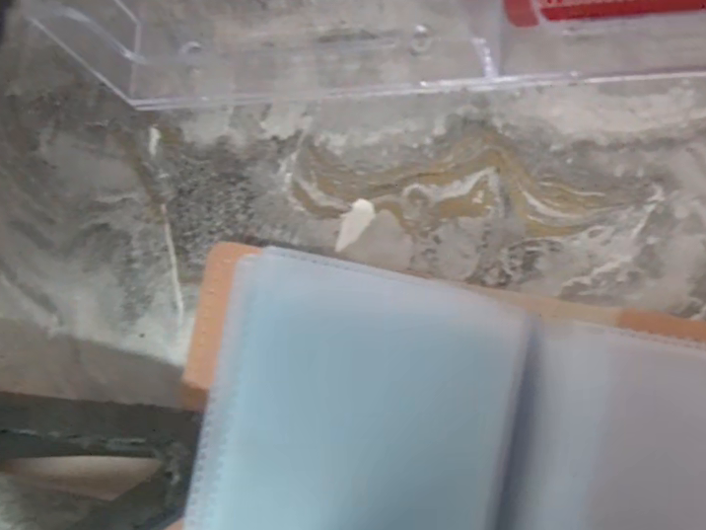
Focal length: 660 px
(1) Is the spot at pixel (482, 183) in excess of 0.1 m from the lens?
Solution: yes
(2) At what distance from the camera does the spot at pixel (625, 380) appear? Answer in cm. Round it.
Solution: approx. 12 cm
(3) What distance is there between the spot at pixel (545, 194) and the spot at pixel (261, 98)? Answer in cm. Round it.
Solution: approx. 8 cm
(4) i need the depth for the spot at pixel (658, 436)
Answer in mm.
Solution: approx. 112 mm
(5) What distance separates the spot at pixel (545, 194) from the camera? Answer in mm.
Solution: approx. 144 mm
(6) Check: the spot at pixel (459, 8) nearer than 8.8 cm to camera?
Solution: no
